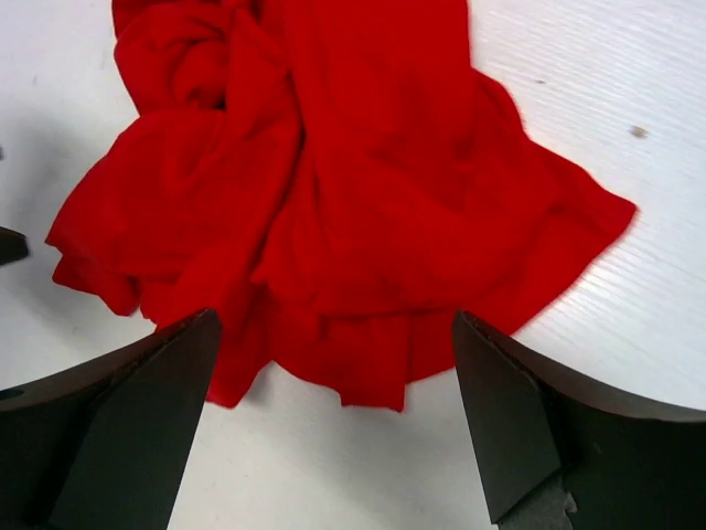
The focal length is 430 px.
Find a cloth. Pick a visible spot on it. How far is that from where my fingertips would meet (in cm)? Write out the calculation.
Where the fingertips would meet: pixel (335, 319), depth ~ 14.9 cm
Cloth: pixel (320, 179), depth ~ 20.3 cm
Ahead = object depth - fingertip depth = 20.3 - 14.9 = 5.4 cm
Right of the fingertips ~ -0.9 cm
Down from the fingertips ~ -6.0 cm
Straight-line distance = sqrt(ahead**2 + right**2 + down**2) = sqrt(5.4**2 + (-0.9)**2 + (-6.0)**2) = 8.1 cm
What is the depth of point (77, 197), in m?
0.251
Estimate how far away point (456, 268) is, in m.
0.213
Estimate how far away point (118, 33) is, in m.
0.282
